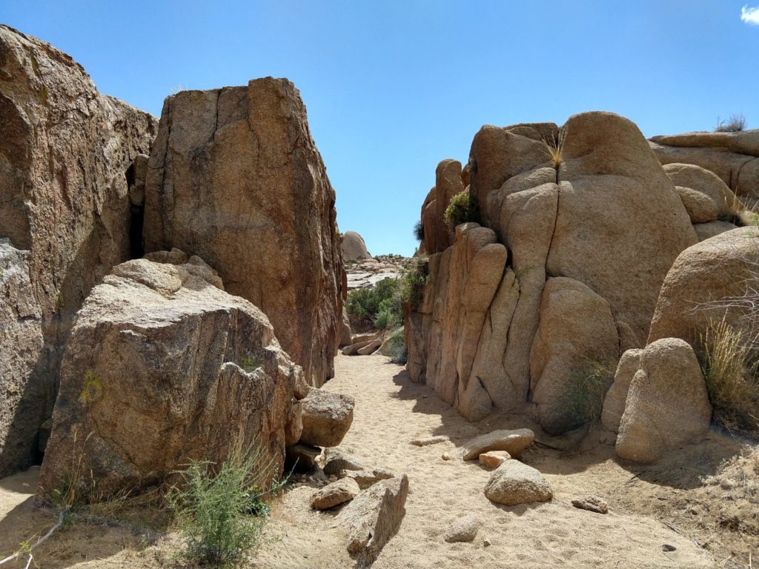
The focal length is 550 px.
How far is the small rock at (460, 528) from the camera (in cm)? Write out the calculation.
Endpoints: (447, 528), (479, 528)
Real size ≈ 26.0 cm
Size in pixels = 479 − 447 = 32 px
Distance = focal length × real size ÷ size in pixels = 550 × 26.0 ÷ 32 = 446.9 cm
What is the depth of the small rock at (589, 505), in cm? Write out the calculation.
Endpoints: (570, 501), (608, 509)
Real size ≈ 33.8 cm
Size in pixels = √((608 − 570)² + (509 − 501)²) = 39 px
Distance = focal length × real size ÷ size in pixels = 550 × 33.8 ÷ 39 = 476.7 cm
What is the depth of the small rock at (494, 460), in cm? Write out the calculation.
Endpoints: (479, 463), (510, 455)
Real size ≈ 36.1 cm
Size in pixels = √((510 − 479)² + (463 − 455)²) = 32 px
Distance = focal length × real size ÷ size in pixels = 550 × 36.1 ÷ 32 = 620.5 cm
